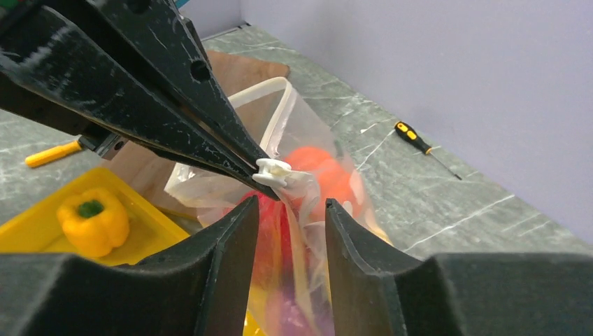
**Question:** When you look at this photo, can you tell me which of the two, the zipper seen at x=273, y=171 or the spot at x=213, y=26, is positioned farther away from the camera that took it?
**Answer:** The spot at x=213, y=26

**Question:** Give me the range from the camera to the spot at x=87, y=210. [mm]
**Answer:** About 372 mm

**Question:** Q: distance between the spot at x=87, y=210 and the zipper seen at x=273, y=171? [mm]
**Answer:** About 343 mm

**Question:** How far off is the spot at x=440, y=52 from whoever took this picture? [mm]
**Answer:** About 517 mm

